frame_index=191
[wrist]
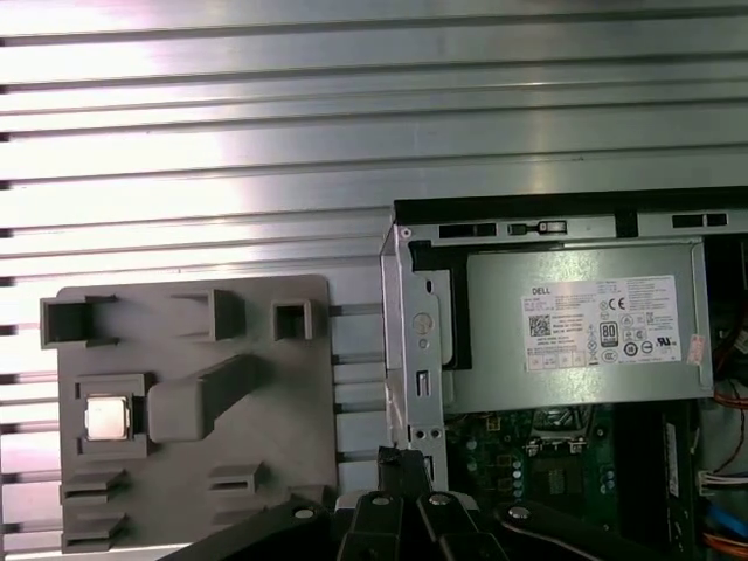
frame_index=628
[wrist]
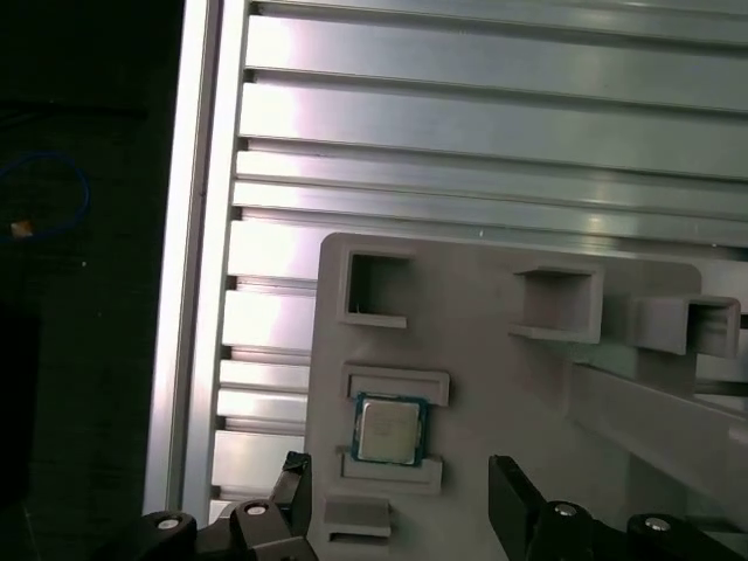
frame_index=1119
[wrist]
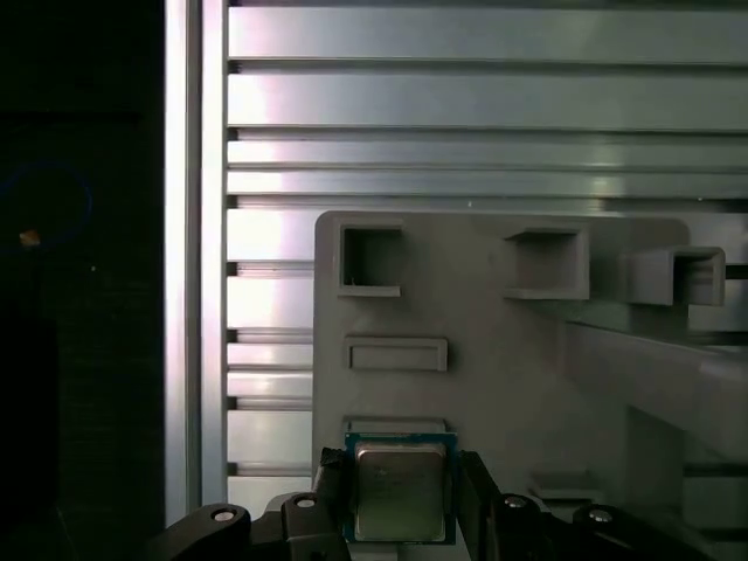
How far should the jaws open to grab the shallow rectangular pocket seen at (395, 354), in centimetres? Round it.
2
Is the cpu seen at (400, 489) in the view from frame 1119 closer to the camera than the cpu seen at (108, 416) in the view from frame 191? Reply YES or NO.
YES.
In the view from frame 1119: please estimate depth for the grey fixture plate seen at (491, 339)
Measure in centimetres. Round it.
27
